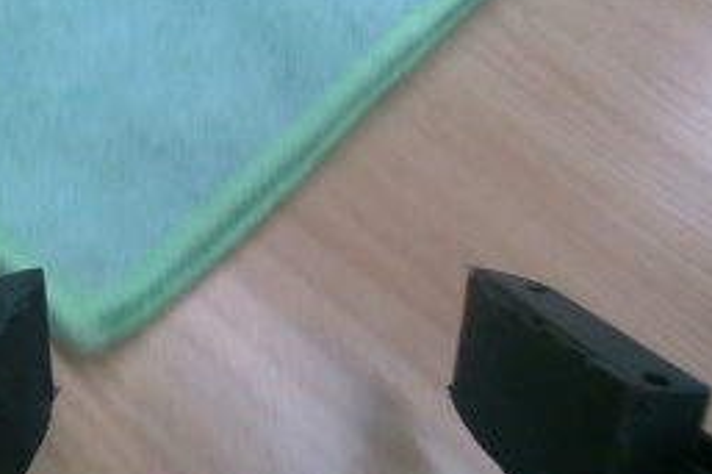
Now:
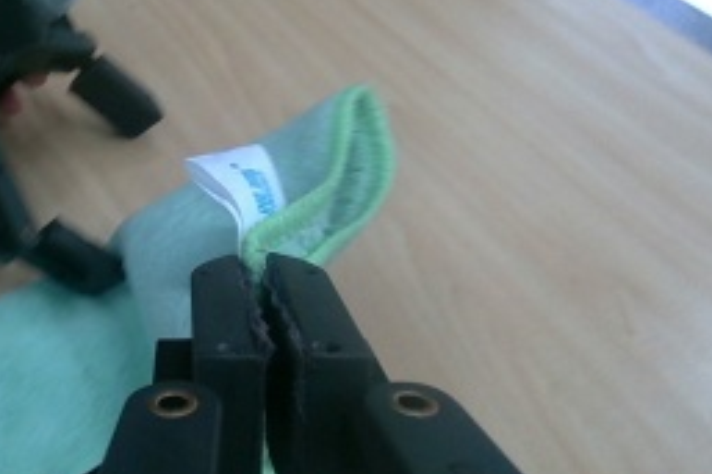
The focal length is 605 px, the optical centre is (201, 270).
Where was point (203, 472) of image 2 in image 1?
on the gripper
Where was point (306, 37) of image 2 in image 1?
out of view
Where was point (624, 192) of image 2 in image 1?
out of view
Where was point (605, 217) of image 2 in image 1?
out of view
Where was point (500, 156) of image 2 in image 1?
out of view
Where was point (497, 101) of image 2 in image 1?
out of view
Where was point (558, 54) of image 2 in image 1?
out of view
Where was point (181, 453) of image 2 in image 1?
on the gripper
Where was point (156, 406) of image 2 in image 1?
on the gripper
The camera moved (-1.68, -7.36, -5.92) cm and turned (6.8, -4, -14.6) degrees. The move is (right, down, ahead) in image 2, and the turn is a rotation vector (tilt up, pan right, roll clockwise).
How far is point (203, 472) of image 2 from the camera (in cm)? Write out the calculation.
Match in image 1: it moves with the camera, so can't triangulate
Depth by eye ≈ 6.0 cm
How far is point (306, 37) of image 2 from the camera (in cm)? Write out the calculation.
Match in image 1: out of view, so can't triangulate
Depth by eye ≈ 35.1 cm
